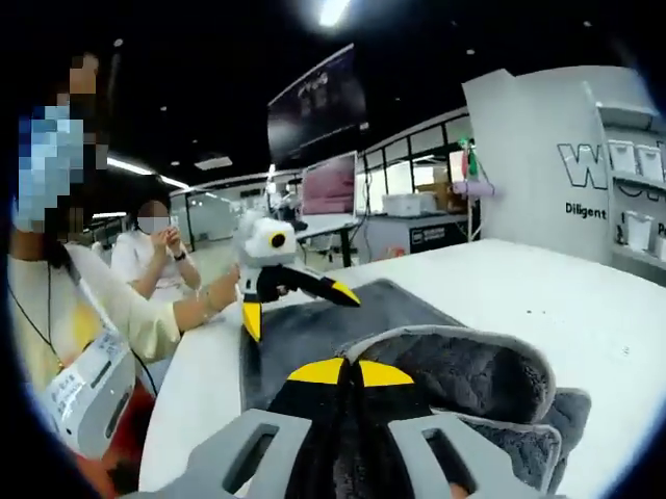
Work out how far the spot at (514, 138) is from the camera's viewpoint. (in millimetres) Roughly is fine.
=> Roughly 1655 mm.
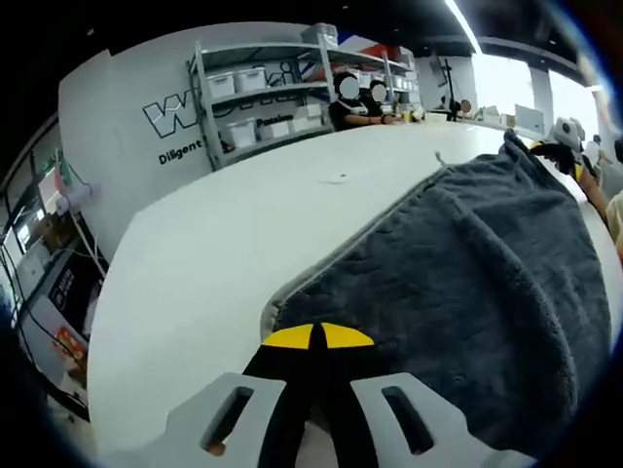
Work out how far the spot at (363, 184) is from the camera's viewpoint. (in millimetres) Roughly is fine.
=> Roughly 320 mm.
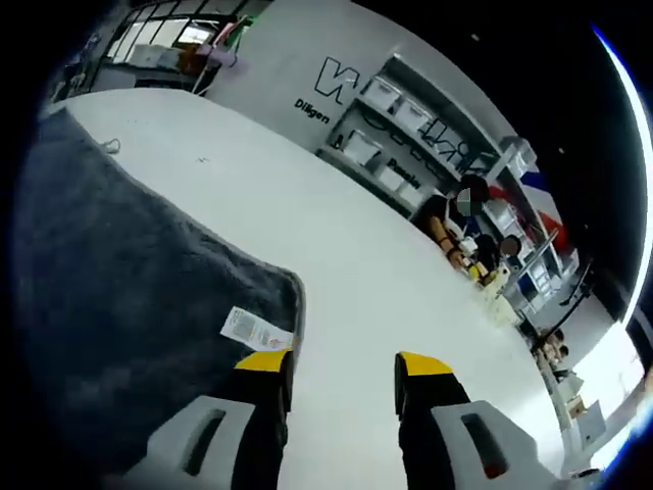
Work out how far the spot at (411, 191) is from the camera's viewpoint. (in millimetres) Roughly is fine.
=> Roughly 2002 mm.
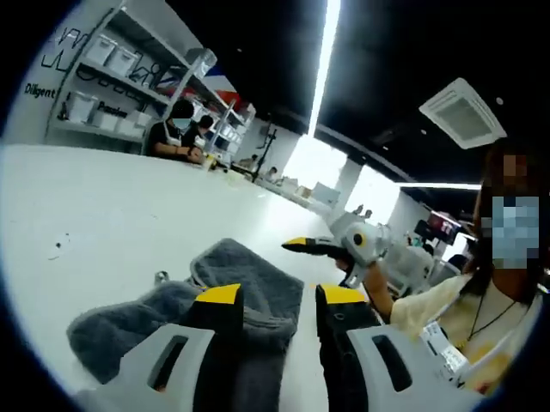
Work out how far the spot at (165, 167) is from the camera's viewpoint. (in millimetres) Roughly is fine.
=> Roughly 828 mm.
